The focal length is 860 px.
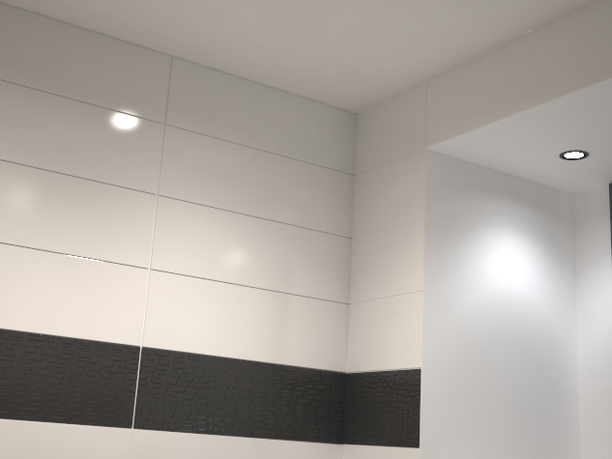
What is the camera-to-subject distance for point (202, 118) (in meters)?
3.31

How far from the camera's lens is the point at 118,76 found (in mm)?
3137

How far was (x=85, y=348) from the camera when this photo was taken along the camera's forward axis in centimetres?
289

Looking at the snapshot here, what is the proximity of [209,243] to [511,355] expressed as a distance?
4.12 ft

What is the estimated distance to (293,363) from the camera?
11.0ft

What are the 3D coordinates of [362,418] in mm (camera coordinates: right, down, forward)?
(216, 732, 3334)

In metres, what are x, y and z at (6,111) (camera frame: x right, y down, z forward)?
(-1.02, -0.40, 2.88)

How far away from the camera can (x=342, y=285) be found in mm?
3544

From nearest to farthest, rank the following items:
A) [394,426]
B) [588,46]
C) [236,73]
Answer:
[588,46], [394,426], [236,73]

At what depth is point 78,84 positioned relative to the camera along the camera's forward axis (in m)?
3.04

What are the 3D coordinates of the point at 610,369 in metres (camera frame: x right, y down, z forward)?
(1.20, 0.55, 3.45)

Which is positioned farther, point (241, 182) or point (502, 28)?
point (241, 182)

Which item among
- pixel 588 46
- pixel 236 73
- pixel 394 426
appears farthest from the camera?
pixel 236 73

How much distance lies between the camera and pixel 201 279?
10.4 feet

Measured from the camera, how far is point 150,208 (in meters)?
3.12

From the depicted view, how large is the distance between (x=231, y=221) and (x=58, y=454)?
41.9 inches

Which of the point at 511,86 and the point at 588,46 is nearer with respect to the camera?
the point at 588,46

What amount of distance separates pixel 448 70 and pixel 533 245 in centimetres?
83

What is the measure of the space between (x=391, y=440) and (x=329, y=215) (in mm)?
950

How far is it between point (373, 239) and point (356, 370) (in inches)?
20.9

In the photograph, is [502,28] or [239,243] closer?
[502,28]

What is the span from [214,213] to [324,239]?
0.52 m

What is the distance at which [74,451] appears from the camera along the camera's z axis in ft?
9.20
